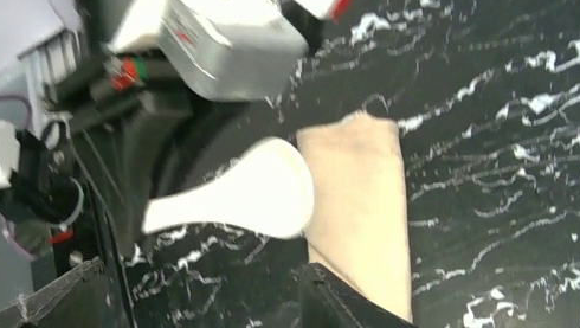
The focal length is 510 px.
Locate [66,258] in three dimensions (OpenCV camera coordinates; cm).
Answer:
(-27.5, 11.6, 59.6)

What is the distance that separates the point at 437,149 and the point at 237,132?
0.698 ft

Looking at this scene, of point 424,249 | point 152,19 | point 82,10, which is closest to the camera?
point 152,19

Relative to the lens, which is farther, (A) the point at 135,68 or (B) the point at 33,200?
(B) the point at 33,200

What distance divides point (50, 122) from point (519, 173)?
0.582 meters

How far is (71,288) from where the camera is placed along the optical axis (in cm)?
10.9

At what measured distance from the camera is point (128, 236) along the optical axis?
0.279 m

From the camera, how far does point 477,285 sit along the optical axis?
0.440 m

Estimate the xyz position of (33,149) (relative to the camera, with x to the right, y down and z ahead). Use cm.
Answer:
(-27.7, -1.6, 52.8)

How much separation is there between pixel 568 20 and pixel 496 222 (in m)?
0.196

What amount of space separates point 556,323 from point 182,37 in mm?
375

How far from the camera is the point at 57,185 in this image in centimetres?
57.8

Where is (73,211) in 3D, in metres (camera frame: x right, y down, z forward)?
(-0.265, 0.057, 0.600)

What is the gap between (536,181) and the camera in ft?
1.500

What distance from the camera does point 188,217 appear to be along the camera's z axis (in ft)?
0.858

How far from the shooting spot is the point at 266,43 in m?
0.177

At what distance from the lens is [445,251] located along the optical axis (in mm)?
459

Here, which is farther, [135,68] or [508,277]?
[508,277]

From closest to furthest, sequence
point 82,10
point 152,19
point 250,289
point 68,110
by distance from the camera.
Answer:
point 152,19 → point 82,10 → point 68,110 → point 250,289

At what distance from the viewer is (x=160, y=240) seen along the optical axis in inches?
22.03

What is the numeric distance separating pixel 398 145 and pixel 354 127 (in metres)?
0.043

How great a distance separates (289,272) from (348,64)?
228 mm

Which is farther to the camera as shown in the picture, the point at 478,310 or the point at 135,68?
the point at 478,310
